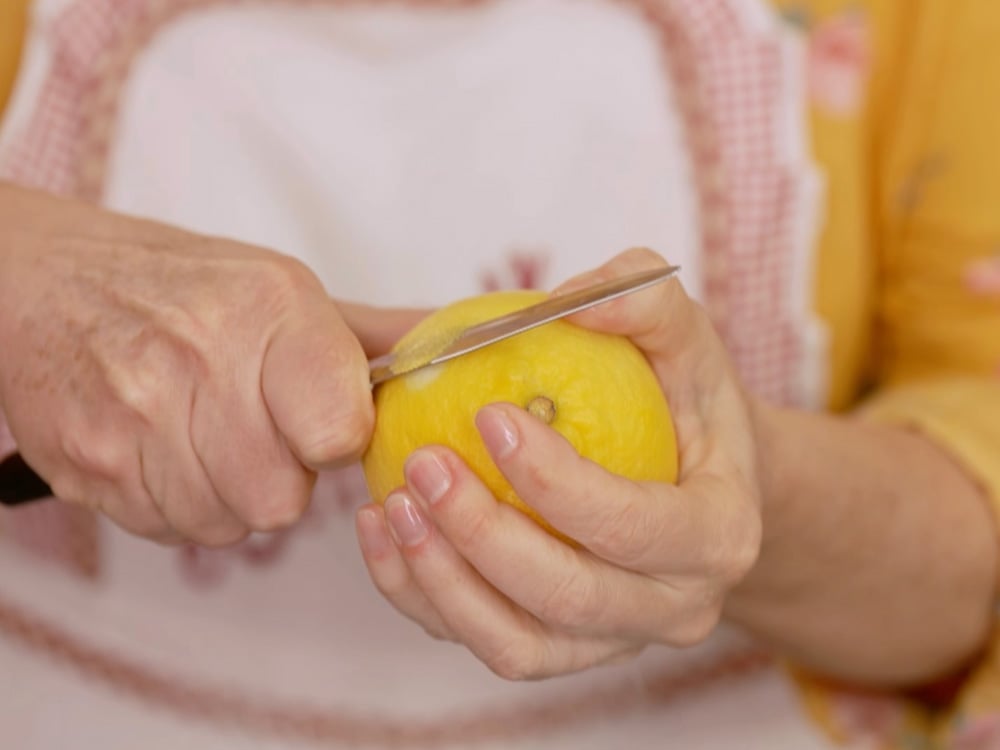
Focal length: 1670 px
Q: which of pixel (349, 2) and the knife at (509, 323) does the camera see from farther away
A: Pixel (349, 2) lies farther out.
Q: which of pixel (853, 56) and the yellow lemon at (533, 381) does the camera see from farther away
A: Pixel (853, 56) lies farther out.
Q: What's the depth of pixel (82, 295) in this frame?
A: Estimated at 48.3 centimetres.
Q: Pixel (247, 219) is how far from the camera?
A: Around 60.9 centimetres.
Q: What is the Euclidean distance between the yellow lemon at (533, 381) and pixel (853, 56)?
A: Straight line: 25.4 centimetres.
